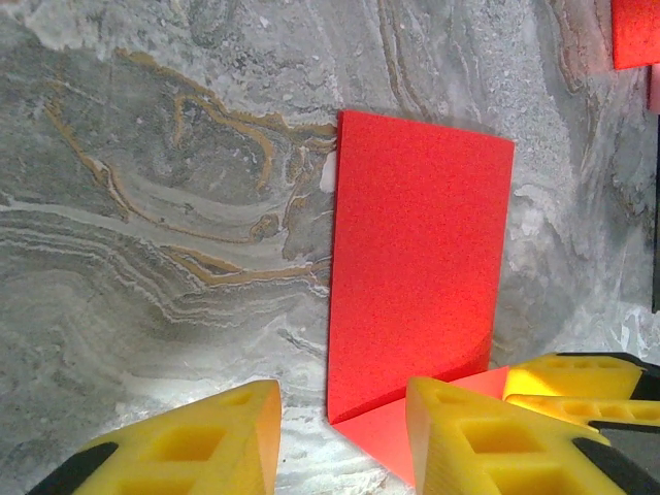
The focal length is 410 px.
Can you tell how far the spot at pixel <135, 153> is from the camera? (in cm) about 9.0cm
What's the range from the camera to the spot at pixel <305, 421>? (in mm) about 134mm
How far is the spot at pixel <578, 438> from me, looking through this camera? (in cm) about 6.3cm
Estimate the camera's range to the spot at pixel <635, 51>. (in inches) about 9.5in
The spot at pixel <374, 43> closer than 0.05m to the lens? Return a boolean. false
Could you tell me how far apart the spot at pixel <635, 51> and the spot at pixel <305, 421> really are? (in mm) about 282mm
